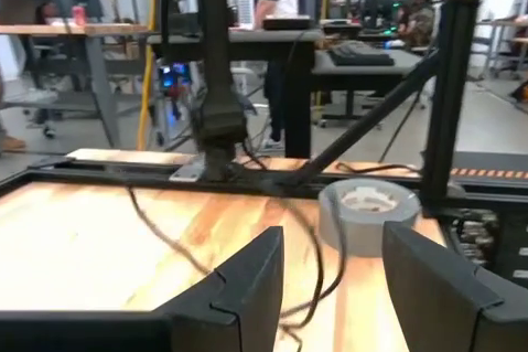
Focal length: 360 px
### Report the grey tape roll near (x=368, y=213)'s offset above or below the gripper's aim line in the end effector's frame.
14.1 centimetres down

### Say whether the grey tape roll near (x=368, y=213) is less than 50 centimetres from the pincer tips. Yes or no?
yes

